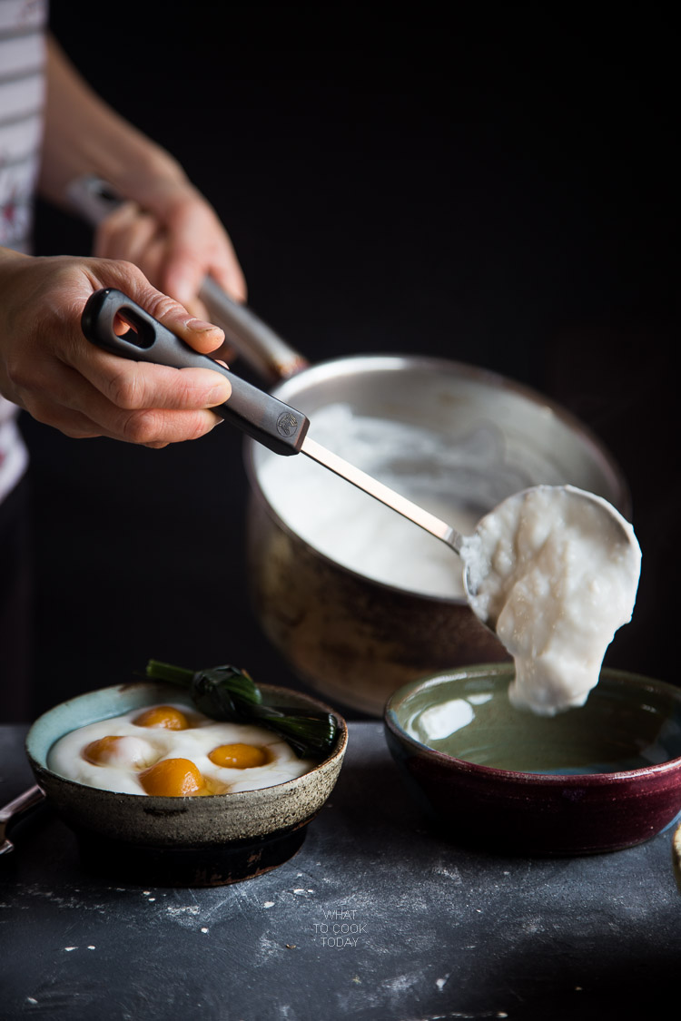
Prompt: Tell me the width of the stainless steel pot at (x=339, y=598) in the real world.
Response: Approx. 197 mm

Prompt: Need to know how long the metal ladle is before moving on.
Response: Approx. 254 mm

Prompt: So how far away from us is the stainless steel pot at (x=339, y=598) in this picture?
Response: Approx. 742 mm

